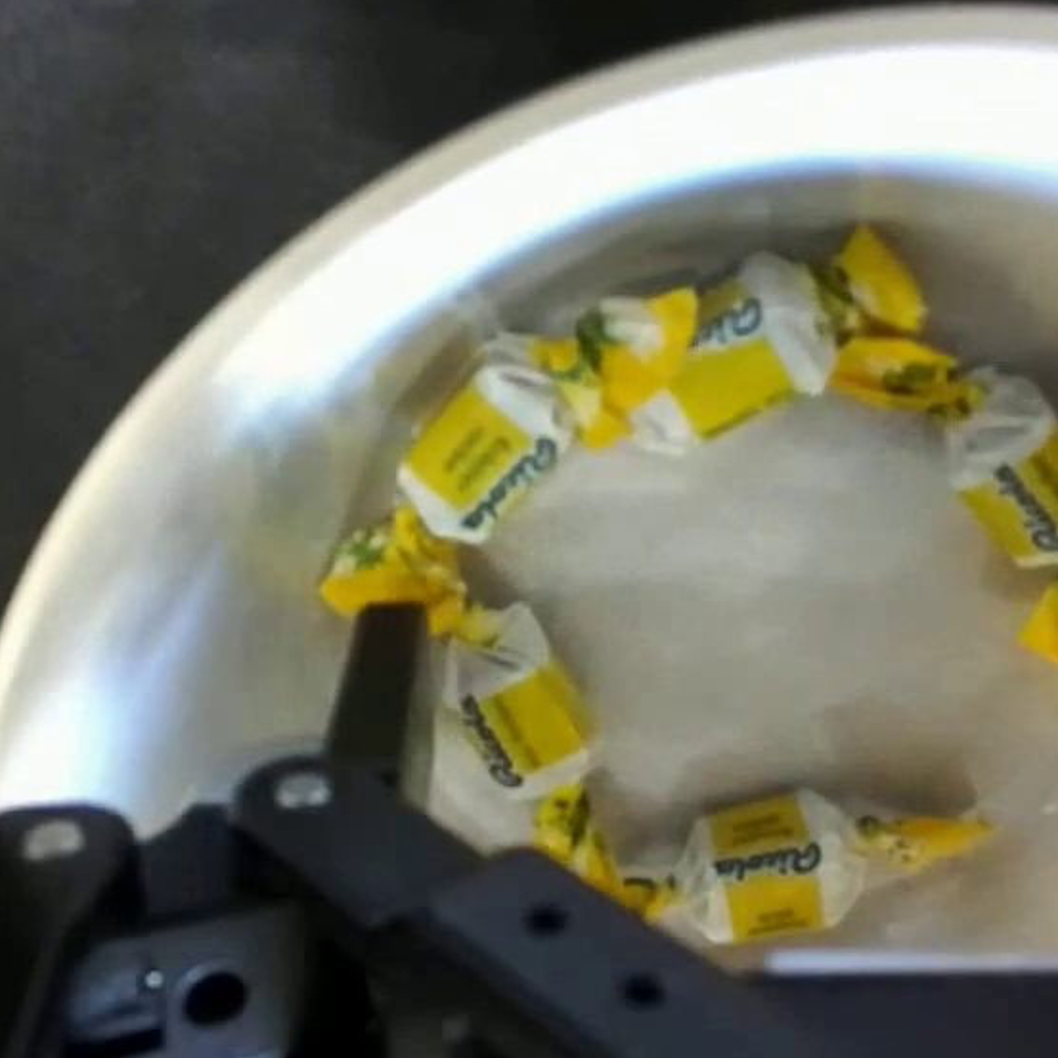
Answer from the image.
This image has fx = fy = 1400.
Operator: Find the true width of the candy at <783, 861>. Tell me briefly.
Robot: Side to side, the width of the candy at <783, 861> is about 0.6 in.
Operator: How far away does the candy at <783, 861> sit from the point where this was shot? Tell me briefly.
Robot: The distance between the lens and the candy at <783, 861> is 7.5 in.
